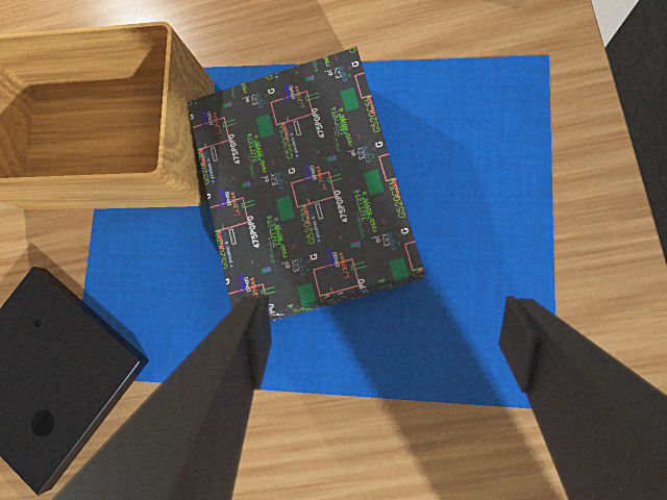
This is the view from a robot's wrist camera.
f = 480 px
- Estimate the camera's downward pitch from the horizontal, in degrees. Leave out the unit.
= 78
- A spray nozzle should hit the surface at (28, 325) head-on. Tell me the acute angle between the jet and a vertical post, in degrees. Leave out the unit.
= 0
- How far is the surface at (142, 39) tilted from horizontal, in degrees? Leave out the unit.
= 90
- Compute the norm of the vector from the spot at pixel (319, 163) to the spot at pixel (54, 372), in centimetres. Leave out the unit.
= 27
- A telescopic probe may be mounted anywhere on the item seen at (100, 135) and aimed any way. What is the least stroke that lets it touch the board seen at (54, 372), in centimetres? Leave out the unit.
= 5
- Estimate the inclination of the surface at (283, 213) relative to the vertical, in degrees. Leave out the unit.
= 90
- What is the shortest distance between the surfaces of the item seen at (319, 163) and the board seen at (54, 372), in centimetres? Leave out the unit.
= 10
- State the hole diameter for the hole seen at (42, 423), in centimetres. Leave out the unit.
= 2
